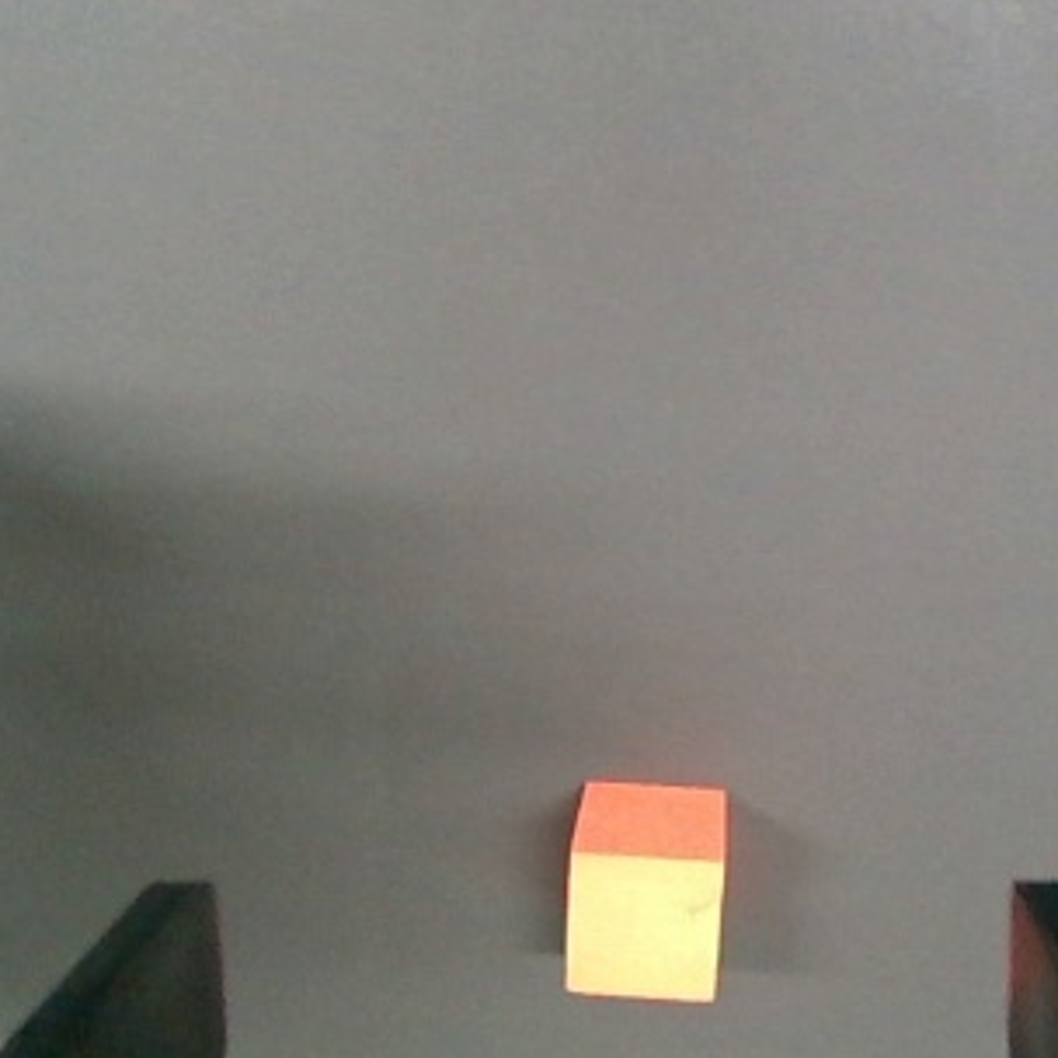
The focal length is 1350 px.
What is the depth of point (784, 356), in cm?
53.7
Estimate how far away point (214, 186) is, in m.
0.529
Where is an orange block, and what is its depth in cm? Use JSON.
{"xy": [649, 857], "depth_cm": 52.6}
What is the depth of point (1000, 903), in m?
0.586
